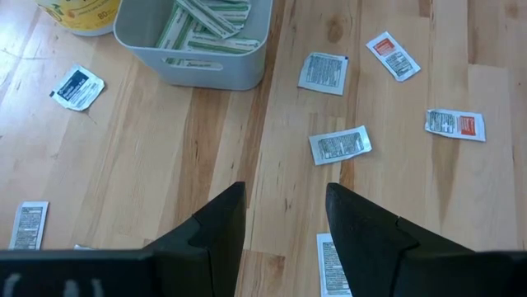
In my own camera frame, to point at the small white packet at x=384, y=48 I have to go up.
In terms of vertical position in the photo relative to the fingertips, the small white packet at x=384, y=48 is further up.
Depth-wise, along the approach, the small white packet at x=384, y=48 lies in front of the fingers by 0.238 m.
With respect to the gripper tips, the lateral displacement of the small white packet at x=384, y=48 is 0.130 m to the right.
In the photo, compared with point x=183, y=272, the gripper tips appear higher.
